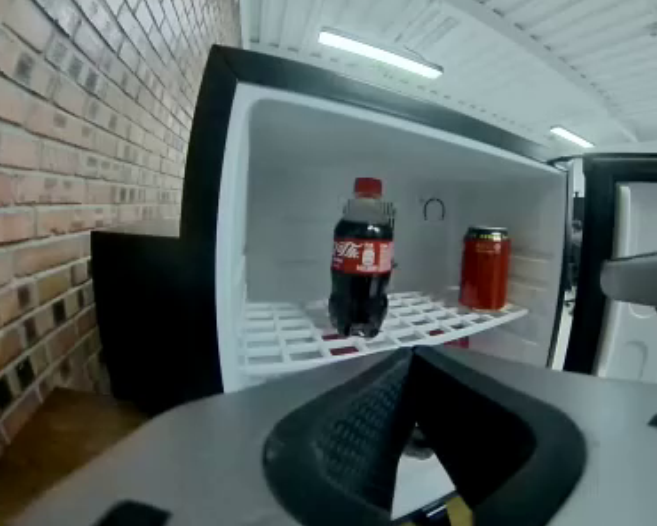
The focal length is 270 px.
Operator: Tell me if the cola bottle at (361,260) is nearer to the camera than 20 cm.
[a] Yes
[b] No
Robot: b
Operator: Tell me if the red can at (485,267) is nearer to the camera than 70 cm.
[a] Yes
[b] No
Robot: a
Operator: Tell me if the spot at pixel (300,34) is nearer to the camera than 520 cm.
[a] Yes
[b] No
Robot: a
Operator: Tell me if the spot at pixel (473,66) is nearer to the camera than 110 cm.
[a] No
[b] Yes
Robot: a
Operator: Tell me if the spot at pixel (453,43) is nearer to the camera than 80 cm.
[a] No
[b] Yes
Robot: a
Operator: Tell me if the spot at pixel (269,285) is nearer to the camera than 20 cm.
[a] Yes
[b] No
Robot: b
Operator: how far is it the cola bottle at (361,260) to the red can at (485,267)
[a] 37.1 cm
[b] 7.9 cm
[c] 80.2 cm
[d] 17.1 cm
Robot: d
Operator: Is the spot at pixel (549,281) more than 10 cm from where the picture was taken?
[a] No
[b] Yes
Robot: b
